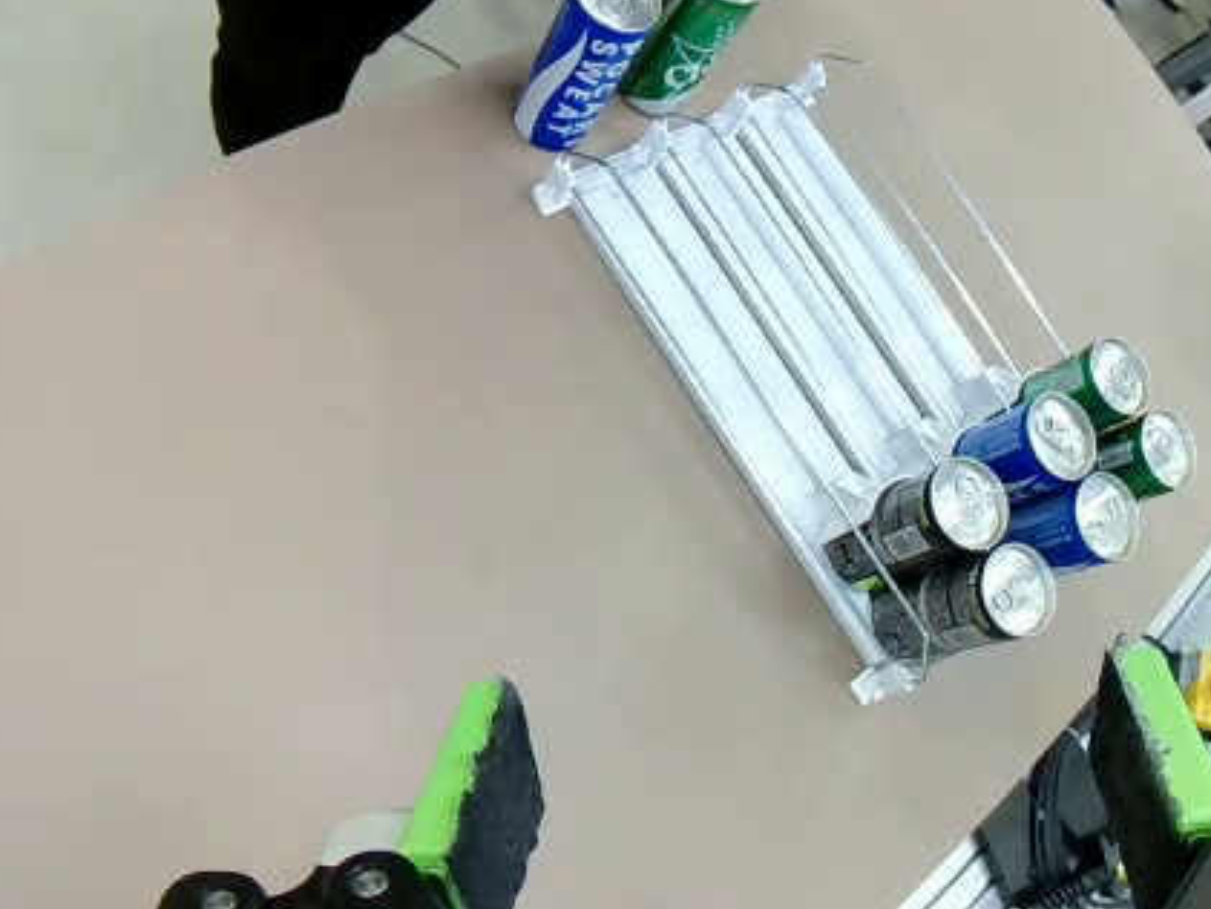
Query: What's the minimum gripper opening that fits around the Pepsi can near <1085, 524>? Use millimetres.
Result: That'd be about 44 millimetres.
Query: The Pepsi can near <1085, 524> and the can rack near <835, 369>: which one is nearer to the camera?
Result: The Pepsi can is nearer the lens.
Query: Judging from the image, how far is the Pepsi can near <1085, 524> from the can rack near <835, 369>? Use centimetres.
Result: Around 20.1 centimetres.
